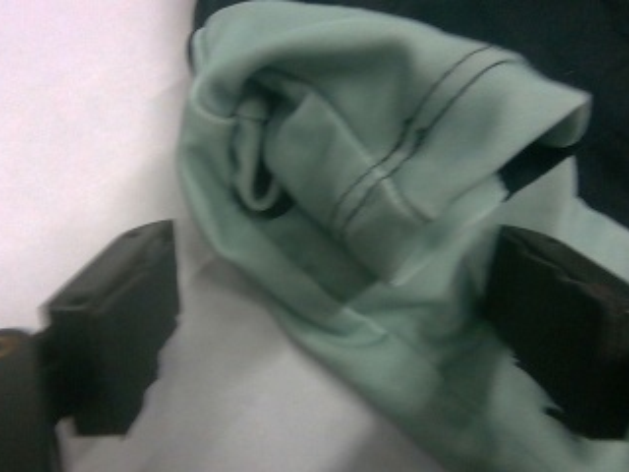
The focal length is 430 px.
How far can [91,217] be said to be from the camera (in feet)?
0.352

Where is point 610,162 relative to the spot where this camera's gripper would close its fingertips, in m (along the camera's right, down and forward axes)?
(0.080, -0.028, 0.013)

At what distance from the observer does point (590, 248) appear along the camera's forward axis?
3.93 inches

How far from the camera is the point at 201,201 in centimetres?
9.2

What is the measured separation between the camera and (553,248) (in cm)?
8.3

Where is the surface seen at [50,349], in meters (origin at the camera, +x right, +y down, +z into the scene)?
(-0.038, 0.016, 0.060)

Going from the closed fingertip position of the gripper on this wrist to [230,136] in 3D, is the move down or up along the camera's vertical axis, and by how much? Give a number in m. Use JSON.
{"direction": "up", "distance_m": 0.028}

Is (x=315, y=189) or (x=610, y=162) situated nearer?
(x=315, y=189)

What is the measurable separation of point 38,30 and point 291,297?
0.127 metres

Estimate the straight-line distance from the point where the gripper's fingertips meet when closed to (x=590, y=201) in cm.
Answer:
7.3

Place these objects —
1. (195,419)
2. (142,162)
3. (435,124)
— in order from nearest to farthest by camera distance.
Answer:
1. (435,124)
2. (195,419)
3. (142,162)

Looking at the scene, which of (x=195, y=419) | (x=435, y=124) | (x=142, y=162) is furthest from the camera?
(x=142, y=162)

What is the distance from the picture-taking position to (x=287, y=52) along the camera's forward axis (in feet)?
0.241

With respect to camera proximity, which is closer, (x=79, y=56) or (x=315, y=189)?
(x=315, y=189)

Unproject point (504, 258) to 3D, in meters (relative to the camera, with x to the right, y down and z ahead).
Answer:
(0.038, 0.005, 0.088)

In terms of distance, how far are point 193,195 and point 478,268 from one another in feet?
0.208

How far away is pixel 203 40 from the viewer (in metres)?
0.102

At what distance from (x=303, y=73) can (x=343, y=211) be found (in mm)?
26

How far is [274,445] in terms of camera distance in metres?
0.089

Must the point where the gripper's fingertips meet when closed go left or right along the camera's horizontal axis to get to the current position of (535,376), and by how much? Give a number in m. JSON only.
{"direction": "right", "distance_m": 0.035}

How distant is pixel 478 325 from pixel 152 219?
8.3cm

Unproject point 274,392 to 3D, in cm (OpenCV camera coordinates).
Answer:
(-0.9, 3.5, 9.4)

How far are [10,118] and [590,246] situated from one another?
157 mm

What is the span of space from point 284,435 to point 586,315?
0.202 ft

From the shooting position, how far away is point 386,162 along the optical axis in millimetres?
69

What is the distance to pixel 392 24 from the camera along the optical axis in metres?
0.065

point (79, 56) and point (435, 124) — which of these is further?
point (79, 56)
